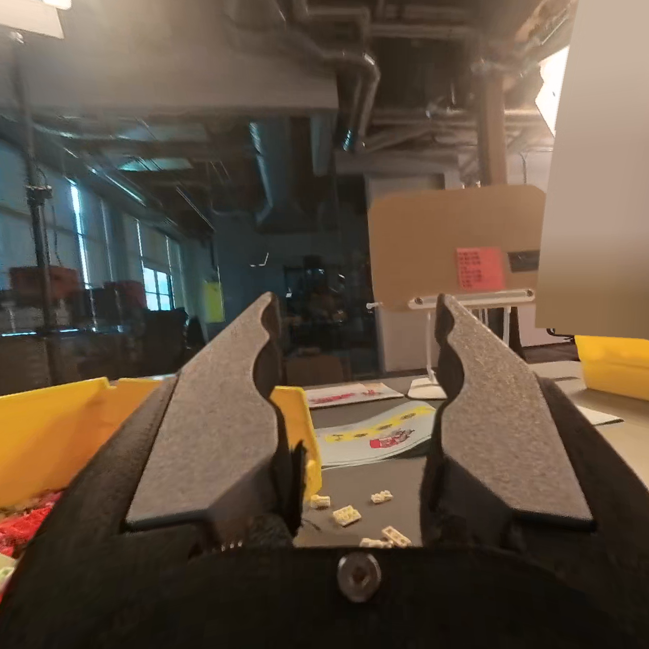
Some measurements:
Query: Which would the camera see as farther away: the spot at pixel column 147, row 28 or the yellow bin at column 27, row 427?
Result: Depth comparison of the spot at pixel column 147, row 28 and the yellow bin at column 27, row 427: the farther is the spot at pixel column 147, row 28.
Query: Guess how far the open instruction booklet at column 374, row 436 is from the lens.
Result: The open instruction booklet at column 374, row 436 is at a depth of 0.43 m.
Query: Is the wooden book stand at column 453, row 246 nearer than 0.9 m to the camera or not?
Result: yes
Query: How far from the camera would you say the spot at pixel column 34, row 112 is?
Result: Measured from the camera, the spot at pixel column 34, row 112 is 2.86 m away.
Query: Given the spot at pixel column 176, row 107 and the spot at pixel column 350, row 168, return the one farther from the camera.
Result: Looking at the spot at pixel column 176, row 107 and the spot at pixel column 350, row 168, the one further back is the spot at pixel column 350, row 168.
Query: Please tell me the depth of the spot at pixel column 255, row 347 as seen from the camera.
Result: The spot at pixel column 255, row 347 appears at a camera distance of 0.10 m.
